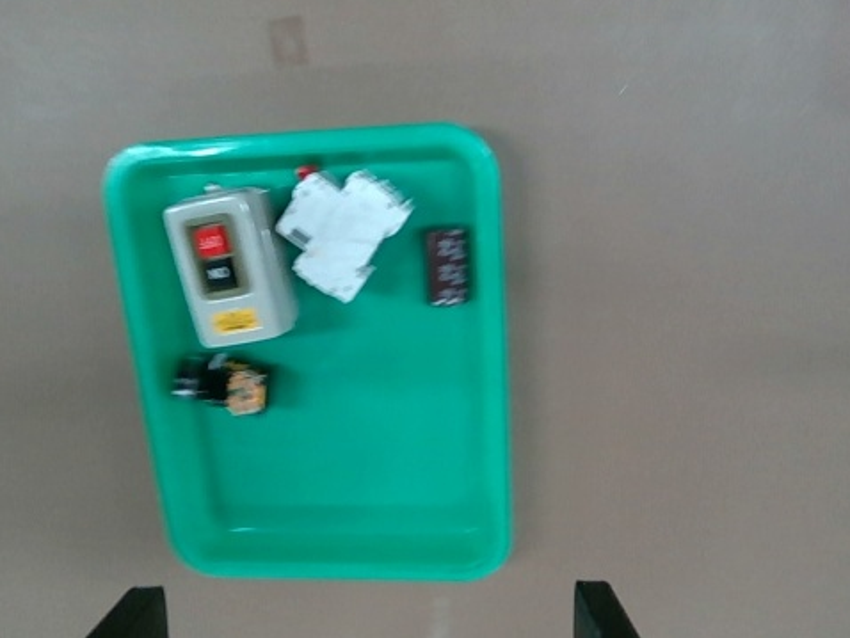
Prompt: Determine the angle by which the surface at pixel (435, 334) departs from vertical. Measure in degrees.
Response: 89°

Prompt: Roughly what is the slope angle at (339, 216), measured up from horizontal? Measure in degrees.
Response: 2°

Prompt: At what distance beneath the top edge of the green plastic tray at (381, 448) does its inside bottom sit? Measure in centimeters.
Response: 2.8 centimeters

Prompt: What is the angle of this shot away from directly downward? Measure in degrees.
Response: 18°

